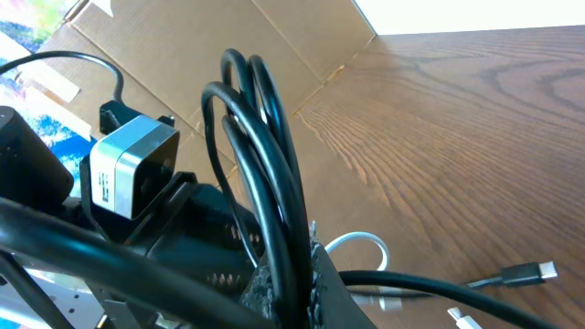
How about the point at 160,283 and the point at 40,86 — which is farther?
the point at 40,86

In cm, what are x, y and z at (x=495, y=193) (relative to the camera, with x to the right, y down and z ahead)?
(22.4, 3.3, 31.9)

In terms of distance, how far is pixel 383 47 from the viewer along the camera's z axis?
2.613 feet

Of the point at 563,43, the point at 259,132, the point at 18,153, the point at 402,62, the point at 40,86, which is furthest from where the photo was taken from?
the point at 40,86

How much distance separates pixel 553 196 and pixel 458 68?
0.304m

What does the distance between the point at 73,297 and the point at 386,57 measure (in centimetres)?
78.0

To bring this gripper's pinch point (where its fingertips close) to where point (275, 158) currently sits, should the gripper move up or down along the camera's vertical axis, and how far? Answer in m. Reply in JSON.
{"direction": "up", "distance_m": 0.036}

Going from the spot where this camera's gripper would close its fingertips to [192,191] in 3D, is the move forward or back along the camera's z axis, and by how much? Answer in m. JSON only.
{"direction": "forward", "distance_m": 0.108}

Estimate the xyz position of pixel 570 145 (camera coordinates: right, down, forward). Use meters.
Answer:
(0.285, -0.017, 0.298)

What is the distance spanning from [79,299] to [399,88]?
0.639 metres

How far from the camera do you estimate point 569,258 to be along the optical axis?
24.1 centimetres

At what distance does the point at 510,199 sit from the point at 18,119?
41.5 centimetres

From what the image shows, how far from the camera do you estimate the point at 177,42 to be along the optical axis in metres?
0.796

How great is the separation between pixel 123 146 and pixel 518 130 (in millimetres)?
411

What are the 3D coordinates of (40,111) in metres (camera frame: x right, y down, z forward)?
(-0.672, -0.137, 0.791)

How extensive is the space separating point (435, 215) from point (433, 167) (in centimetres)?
7.8

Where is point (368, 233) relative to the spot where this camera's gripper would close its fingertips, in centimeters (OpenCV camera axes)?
(10.8, 6.1, 30.9)

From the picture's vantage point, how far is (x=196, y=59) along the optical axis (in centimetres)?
82.3

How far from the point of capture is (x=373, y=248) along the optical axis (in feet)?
1.261

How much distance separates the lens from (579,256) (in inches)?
9.37

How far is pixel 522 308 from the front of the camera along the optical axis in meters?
0.240

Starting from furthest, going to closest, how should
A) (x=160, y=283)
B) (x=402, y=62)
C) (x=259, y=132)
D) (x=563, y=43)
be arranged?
(x=402, y=62) → (x=563, y=43) → (x=259, y=132) → (x=160, y=283)

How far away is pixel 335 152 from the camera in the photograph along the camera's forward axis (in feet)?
2.015

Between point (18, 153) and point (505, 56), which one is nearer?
point (18, 153)

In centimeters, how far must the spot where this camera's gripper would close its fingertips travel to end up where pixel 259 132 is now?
4.6

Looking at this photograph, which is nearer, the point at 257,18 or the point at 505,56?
the point at 505,56

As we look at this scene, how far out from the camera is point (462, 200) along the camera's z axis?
342 millimetres
